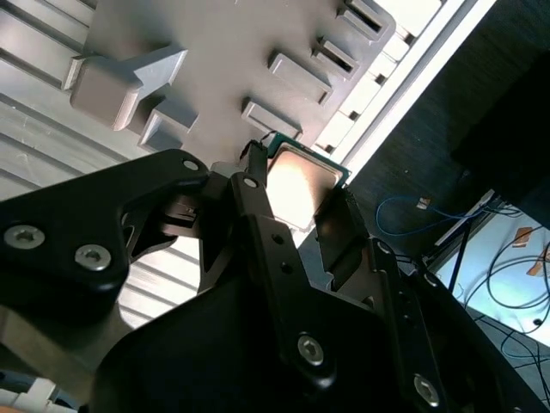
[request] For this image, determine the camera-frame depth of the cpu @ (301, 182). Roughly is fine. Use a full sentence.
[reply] The z-distance from the camera to the cpu @ (301, 182) is 6 inches.
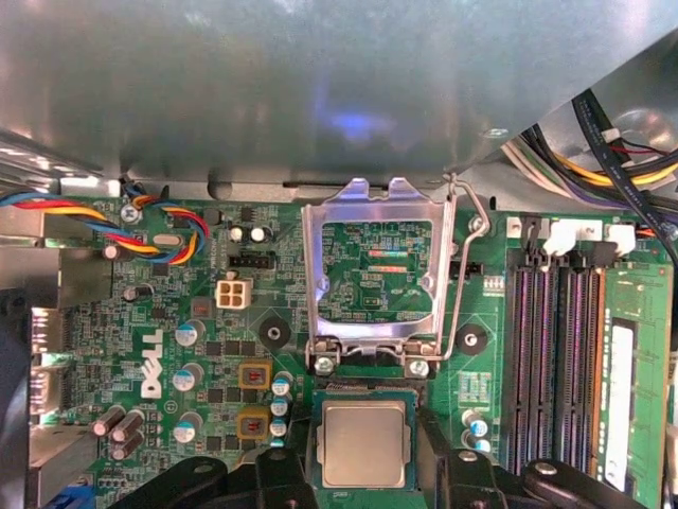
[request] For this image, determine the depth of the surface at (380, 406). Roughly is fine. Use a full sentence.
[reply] The z-distance from the camera to the surface at (380, 406) is 6 inches.
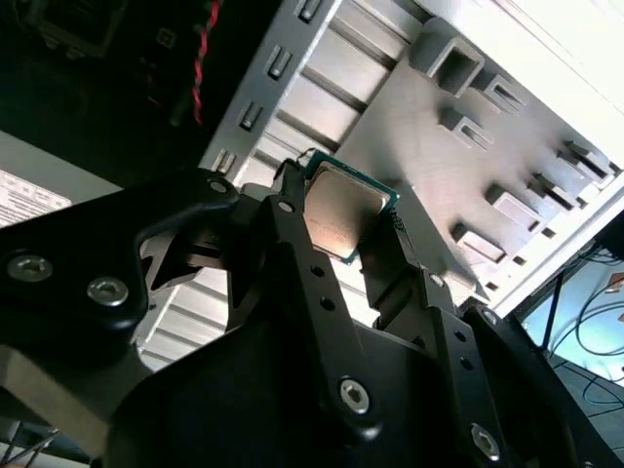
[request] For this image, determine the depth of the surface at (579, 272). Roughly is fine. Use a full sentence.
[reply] The z-distance from the camera to the surface at (579, 272) is 52 inches.
